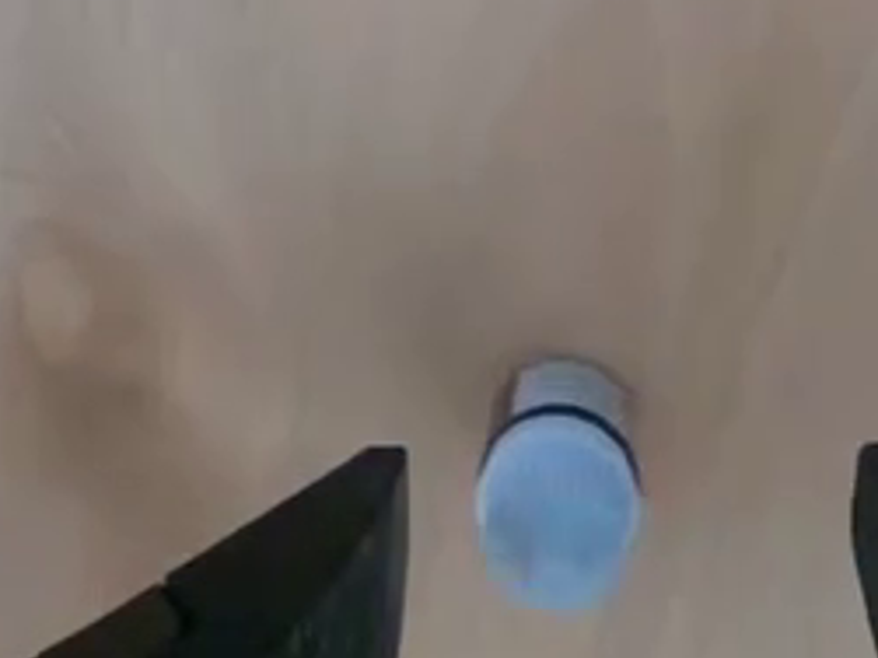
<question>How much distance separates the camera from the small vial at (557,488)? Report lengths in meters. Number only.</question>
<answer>0.12</answer>
